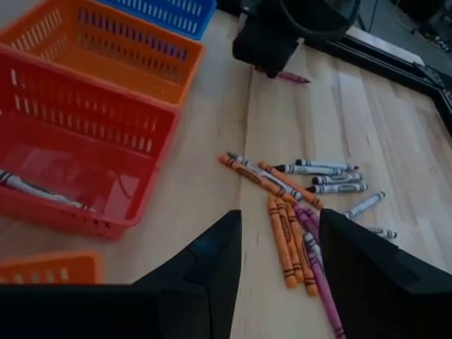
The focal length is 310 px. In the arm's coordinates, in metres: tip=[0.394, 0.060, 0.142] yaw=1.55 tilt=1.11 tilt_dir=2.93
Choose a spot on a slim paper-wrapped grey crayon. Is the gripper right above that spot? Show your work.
Slim paper-wrapped grey crayon: pixel (347, 168)
Spot straight below the gripper: (188, 329)
Offset right in the image ≈ 0.170 m
Offset up in the image ≈ 0.198 m
Image right, in the arm's axes = (cos(yaw), sin(yaw)) = (cos(1.55), sin(1.55)) = (0.021, 1.000)
Image up, in the arm's axes = (-sin(yaw), cos(yaw)) = (-1.000, 0.021)
Move = offset right × image right + offset up × image up = 0.170 × (0.021, 1.000) + 0.198 × (-1.000, 0.021) = (-0.194, 0.174) m
Goal = tip + move = (0.394, 0.060) + (-0.194, 0.174) = (0.200, 0.234) m
Length of the move = √((-0.194)² + 0.174²) = 0.261 m
Lined up (within 0.02 m)? 0.261 ≥ 0.02, so no
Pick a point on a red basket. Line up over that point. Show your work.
Red basket: pixel (46, 125)
Spot straight below the gripper: (188, 329)
Offset right in the image ≈ -0.149 m
Offset up in the image ≈ 0.146 m
Image right, in the arm's axes = (cos(yaw), sin(yaw)) = (cos(1.55), sin(1.55)) = (0.021, 1.000)
Image up, in the arm's axes = (-sin(yaw), cos(yaw)) = (-1.000, 0.021)
Move = offset right × image right + offset up × image up = -0.149 × (0.021, 1.000) + 0.146 × (-1.000, 0.021) = (-0.149, -0.146) m
Goal = tip + move = (0.394, 0.060) + (-0.149, -0.146) = (0.245, -0.086) m
Length of the move = √((-0.149)² + (-0.146)²) = 0.209 m
Lined up to begin with (within 0.02 m)? 0.209 ≥ 0.02, so no
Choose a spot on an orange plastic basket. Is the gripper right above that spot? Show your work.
Orange plastic basket: pixel (77, 33)
Spot straight below the gripper: (188, 329)
Offset right in the image ≈ -0.166 m
Offset up in the image ≈ 0.268 m
Image right, in the arm's axes = (cos(yaw), sin(yaw)) = (cos(1.55), sin(1.55)) = (0.021, 1.000)
Image up, in the arm's axes = (-sin(yaw), cos(yaw)) = (-1.000, 0.021)
Move = offset right × image right + offset up × image up = -0.166 × (0.021, 1.000) + 0.268 × (-1.000, 0.021) = (-0.271, -0.160) m
Goal = tip + move = (0.394, 0.060) + (-0.271, -0.160) = (0.123, -0.100) m
Length of the move = √((-0.271)² + (-0.160)²) = 0.315 m
Lined up (within 0.02 m)? 0.315 ≥ 0.02, so no
